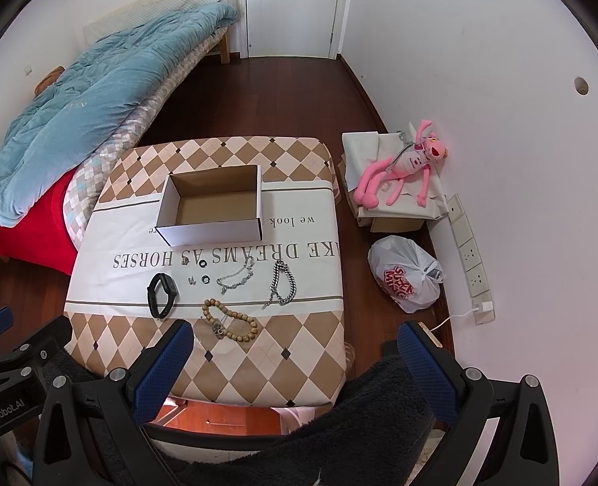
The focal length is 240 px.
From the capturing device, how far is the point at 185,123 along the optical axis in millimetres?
1301

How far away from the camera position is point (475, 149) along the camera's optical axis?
23.16 inches

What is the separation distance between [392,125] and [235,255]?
1.178 m

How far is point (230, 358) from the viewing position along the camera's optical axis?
13.30 inches

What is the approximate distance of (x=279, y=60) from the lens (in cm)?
185.1

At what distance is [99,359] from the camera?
299 millimetres

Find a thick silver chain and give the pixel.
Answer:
(284,282)

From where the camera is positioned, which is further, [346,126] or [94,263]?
[346,126]

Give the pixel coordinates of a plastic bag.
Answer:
(408,276)

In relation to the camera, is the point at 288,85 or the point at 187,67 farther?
the point at 288,85

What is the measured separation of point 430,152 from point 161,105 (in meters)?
1.038

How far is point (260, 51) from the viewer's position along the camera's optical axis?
1.836 meters

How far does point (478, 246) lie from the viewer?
625mm

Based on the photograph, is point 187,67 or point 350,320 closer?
point 350,320

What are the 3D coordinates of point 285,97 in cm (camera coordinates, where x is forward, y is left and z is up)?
(148.0, 9.1, 101.6)

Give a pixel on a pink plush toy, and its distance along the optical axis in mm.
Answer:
[404,169], 845 mm

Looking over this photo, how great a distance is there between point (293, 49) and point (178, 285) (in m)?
2.479

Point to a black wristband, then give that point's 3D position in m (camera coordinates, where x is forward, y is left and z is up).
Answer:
(162,290), at (0.377, 0.242, -0.083)

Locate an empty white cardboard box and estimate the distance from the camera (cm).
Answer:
[209,230], 38.3 cm

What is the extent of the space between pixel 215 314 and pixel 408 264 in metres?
0.634

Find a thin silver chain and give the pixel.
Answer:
(236, 277)

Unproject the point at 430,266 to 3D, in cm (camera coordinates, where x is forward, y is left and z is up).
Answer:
(72.8, -44.2, -7.6)

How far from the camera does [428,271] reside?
72.3 centimetres
